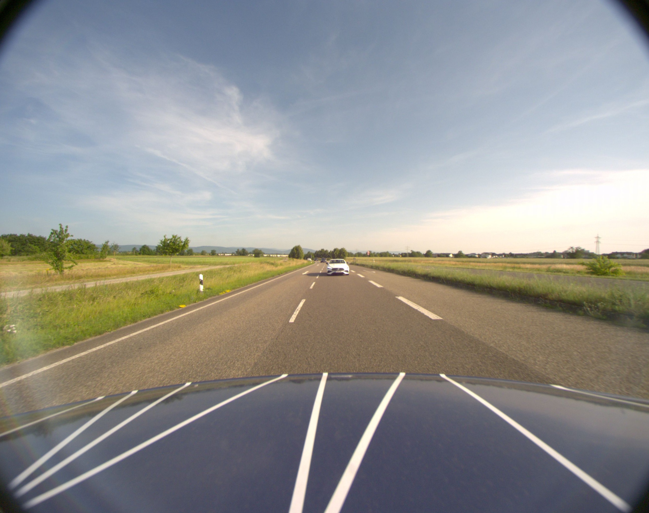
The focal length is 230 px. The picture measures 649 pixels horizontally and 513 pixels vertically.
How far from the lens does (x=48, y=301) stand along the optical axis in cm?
923

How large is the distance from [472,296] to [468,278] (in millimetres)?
2518

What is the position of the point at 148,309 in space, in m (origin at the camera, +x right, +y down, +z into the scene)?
(-5.83, 1.66, 7.48)

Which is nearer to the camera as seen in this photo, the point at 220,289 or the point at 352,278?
the point at 220,289

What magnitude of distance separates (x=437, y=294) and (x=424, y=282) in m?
3.96

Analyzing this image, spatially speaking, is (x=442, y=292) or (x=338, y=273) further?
(x=338, y=273)

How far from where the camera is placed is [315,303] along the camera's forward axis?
8214 millimetres

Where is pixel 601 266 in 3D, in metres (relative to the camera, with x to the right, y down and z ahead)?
(21.36, 0.59, 17.66)

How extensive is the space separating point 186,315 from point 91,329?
6.99 feet

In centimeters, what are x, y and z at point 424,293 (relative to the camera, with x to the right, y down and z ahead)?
(421, 148, 972)

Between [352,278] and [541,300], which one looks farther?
[352,278]

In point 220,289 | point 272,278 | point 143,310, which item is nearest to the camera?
point 143,310

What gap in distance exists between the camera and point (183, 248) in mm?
31798

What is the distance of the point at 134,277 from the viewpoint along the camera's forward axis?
65.9 feet

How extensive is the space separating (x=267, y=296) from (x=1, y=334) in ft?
22.7

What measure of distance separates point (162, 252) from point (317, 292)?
99.9 feet

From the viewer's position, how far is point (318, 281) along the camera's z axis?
15878 millimetres

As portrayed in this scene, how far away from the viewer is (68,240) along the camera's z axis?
63.3 ft

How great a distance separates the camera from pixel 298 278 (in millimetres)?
18244

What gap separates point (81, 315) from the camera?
6.80m

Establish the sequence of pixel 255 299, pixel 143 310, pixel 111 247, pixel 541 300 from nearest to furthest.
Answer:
pixel 541 300
pixel 143 310
pixel 255 299
pixel 111 247

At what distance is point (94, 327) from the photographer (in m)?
5.80

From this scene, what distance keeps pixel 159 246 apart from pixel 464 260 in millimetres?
58556
